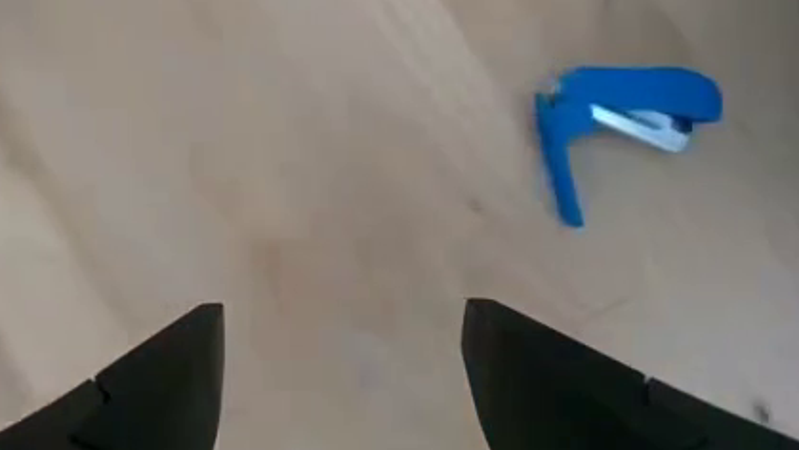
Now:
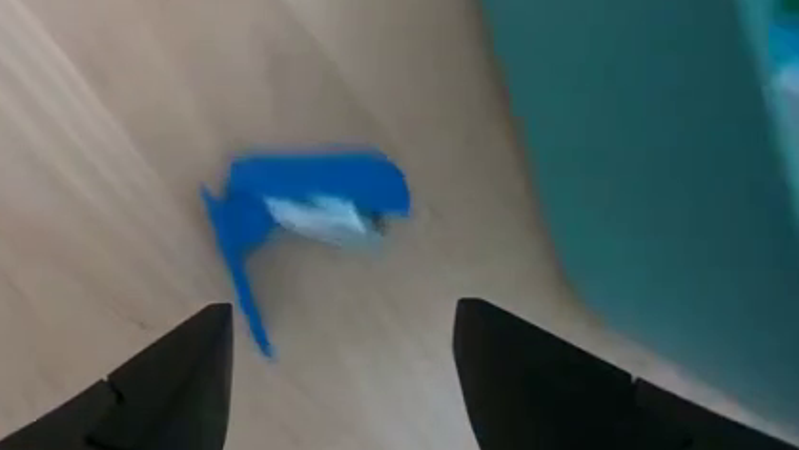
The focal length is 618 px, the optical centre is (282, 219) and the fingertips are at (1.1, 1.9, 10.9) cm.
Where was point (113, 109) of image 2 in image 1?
[467, 37]
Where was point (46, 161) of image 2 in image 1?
[412, 73]
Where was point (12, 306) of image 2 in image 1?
[379, 176]
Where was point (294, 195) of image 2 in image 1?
[613, 105]
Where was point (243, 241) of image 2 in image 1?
[563, 136]
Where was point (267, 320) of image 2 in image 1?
[580, 197]
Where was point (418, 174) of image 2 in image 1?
[731, 88]
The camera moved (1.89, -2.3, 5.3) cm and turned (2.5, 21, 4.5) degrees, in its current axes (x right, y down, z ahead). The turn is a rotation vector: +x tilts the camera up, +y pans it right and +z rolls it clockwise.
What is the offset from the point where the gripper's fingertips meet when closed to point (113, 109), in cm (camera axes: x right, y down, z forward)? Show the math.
Same point in image 1: (467, 37)
Lens distortion: small
With the camera's turn undone = (467, 37) rotated by (-2.5, -21, -4.5) degrees = (222, 67)
Disparity in x = 222 - 113 = 109 px
Pixels from centre = 222 - 282 = -60 px
Depth = (focal length · move right - pixels from centre · move ahead) / disparity = (618 · 1.89 - (-60) · 5.3) / 109 = (1168.02 - (-318)) / 109 = 1486.02 / 109 = 13.6 cm
Right of the camera = (x - centre x) · depth / focal length = (113 - 282) · 13.6 / 618 = -3.7 cm
Down from the camera = (y - centre y) · depth / focal length = (109 - 219) · 13.6 / 618 = -2.4 cm
From the fingertips = (right, down, depth) - fingertips = (-3.7, -2.4, 13.6) - (1.1, 1.9, 10.9) = (-4.8, -4.3, 2.7) cm
If I closed now, would that point be between the fingertips? no
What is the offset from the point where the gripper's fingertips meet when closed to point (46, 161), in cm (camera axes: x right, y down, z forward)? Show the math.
Same point in image 1: (412, 73)
Lens distortion: small
With the camera's turn undone = (412, 73) rotated by (-2.5, -21, -4.5) degrees = (172, 102)
Disparity in x = 172 - 46 = 126 px
Pixels from centre = 172 - 282 = -110 px
Depth = (focal length · move right - pixels from centre · move ahead) / disparity = (618 · 1.89 - (-110) · 5.3) / 126 = (1168.02 - (-583)) / 126 = 1751.02 / 126 = 13.9 cm
Right of the camera = (x - centre x) · depth / focal length = (46 - 282) · 13.9 / 618 = -5.3 cm
Down from the camera = (y - centre y) · depth / focal length = (161 - 219) · 13.9 / 618 = -1.3 cm
From the fingertips = (right, down, depth) - fingertips = (-5.3, -1.3, 13.9) - (1.1, 1.9, 10.9) = (-6.4, -3.2, 3.0) cm
If I closed now, would that point be between the fingertips? no
